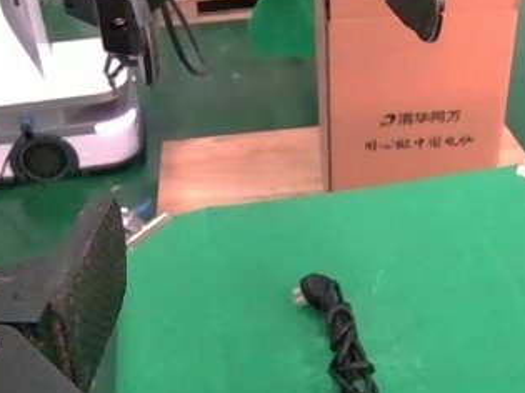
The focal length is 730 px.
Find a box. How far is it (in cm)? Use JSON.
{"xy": [410, 92], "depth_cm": 154.2}
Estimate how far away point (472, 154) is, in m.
1.655
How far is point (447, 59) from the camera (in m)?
1.499
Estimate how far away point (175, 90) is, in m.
2.690
